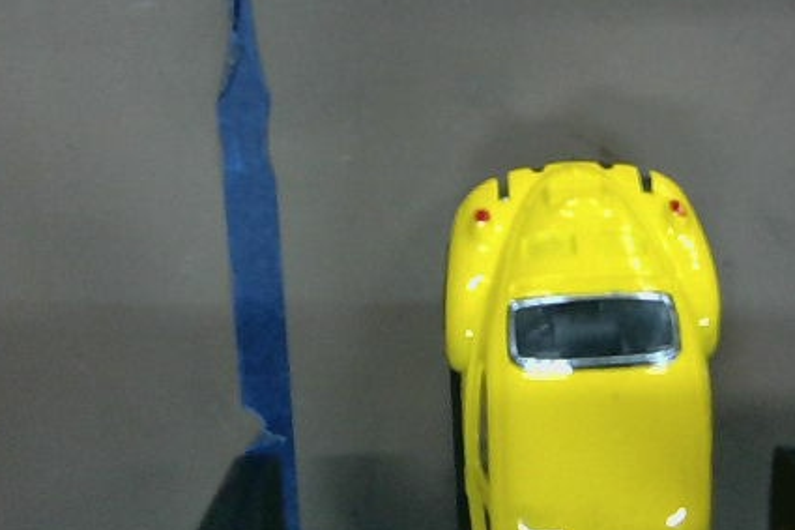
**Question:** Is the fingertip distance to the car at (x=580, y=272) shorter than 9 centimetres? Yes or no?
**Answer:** Yes

